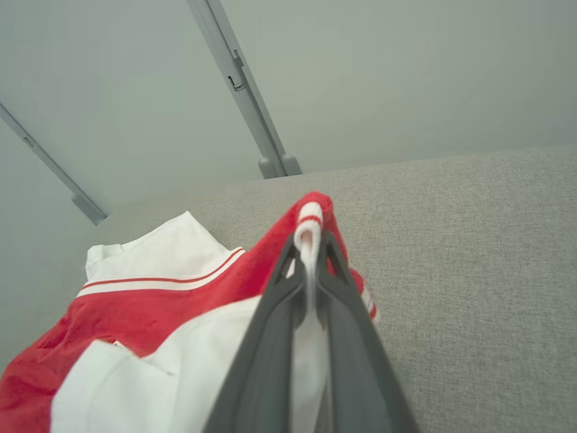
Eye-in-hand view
straight-line distance the spot at pixel (27, 274) to the spot at pixel (493, 368) (inches): 53.5
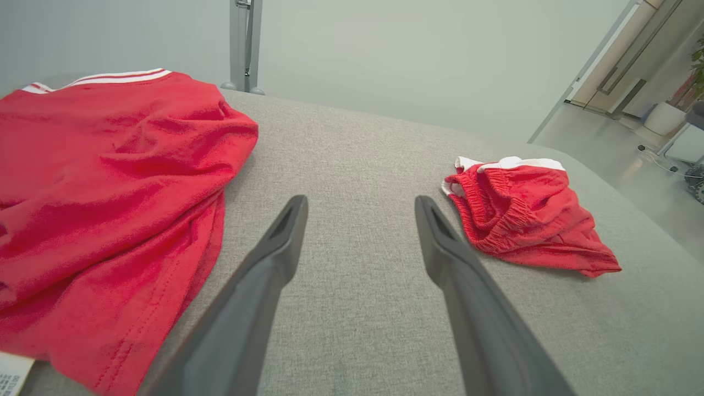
straight-line distance the spot at pixel (213, 118) to the spot at pixel (440, 176) (inches): 10.0
